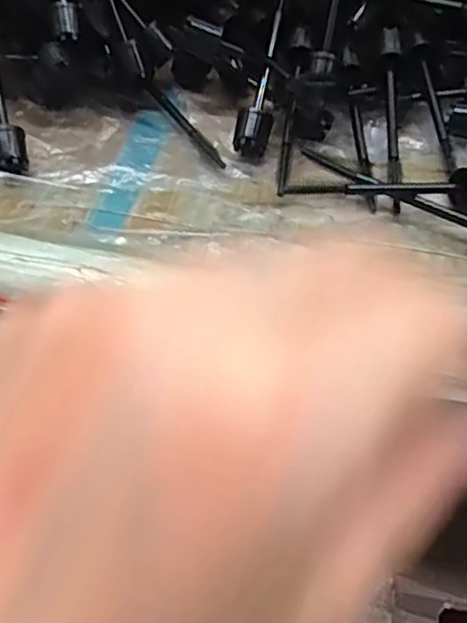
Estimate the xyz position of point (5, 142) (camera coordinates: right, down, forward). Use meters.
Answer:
(-0.089, -0.066, 0.253)

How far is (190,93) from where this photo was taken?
0.991 ft

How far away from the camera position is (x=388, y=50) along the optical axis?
0.275 m

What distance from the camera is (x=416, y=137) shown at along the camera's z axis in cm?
28.4

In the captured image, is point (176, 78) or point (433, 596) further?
point (176, 78)

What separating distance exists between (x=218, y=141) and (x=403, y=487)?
0.196 m

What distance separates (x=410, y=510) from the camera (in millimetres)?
113

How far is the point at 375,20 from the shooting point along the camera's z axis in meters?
0.294

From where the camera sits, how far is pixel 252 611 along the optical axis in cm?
7.4

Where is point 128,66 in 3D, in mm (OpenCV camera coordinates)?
(-45, -104, 277)

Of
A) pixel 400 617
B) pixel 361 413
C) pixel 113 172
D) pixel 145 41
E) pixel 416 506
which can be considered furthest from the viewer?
pixel 145 41

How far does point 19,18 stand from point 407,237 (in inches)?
7.65

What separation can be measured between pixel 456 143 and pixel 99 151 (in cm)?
14.9

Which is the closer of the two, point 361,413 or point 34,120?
point 361,413

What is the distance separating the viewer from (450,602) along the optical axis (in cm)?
23.5

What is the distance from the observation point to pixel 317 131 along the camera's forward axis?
28.0 centimetres

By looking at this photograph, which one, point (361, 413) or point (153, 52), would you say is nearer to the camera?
point (361, 413)

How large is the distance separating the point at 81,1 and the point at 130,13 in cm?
2.1

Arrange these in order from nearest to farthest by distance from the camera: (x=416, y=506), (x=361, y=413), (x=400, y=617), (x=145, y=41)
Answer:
(x=361, y=413), (x=416, y=506), (x=400, y=617), (x=145, y=41)

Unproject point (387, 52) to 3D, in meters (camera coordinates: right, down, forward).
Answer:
(0.065, -0.109, 0.275)

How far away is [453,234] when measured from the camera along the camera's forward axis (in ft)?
0.803

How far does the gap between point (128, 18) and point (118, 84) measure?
0.099 ft
